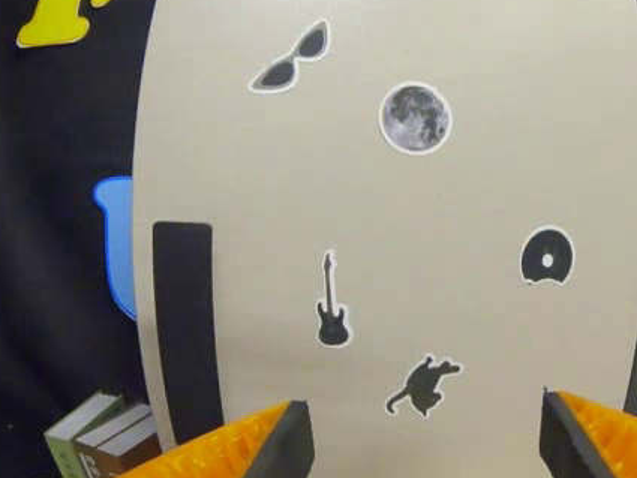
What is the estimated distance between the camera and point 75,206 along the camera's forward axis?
800mm

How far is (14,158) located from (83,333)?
394 mm

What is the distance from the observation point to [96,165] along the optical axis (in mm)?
793

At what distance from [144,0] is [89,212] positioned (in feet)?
1.467

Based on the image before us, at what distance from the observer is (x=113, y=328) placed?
0.787 metres

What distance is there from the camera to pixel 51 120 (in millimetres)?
800

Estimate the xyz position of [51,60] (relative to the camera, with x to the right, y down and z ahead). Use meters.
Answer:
(-0.541, -0.370, 0.797)

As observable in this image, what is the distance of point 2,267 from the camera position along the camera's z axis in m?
0.797

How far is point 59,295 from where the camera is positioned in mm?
798

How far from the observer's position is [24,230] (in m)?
0.805

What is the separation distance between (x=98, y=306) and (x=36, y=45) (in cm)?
58.7

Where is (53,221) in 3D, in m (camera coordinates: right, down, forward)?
(-0.490, -0.026, 0.807)

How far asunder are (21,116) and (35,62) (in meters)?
0.123

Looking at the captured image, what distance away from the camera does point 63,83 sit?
796 millimetres
